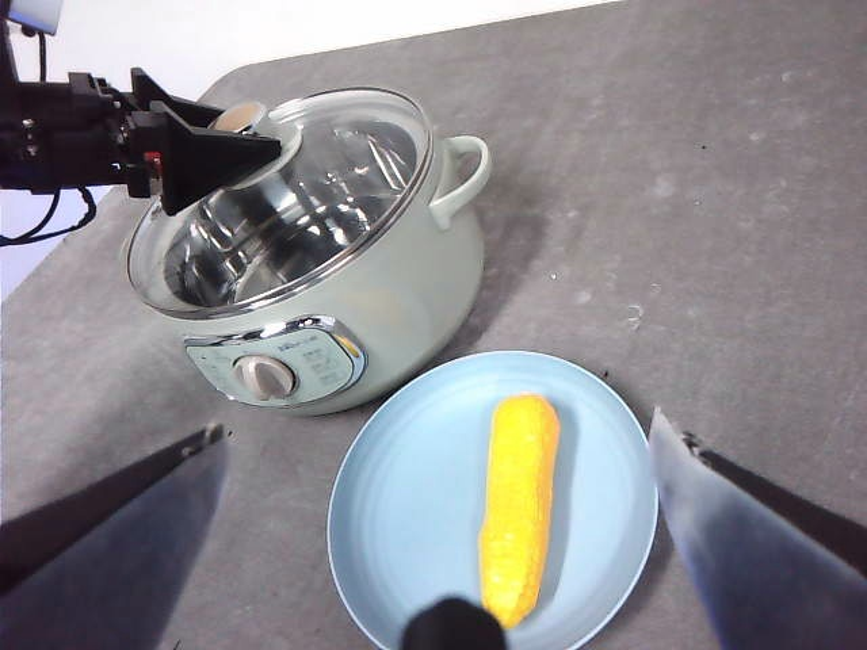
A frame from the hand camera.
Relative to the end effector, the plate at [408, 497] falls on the left.
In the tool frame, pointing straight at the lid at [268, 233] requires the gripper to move down.
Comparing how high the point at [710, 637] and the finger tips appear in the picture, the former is lower.
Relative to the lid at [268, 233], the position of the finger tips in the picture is lower.
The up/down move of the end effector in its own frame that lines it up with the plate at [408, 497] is 7.0 in down.
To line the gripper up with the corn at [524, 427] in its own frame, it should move 1.9 in right and 4.5 in down.
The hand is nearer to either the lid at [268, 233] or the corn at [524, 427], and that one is the corn.
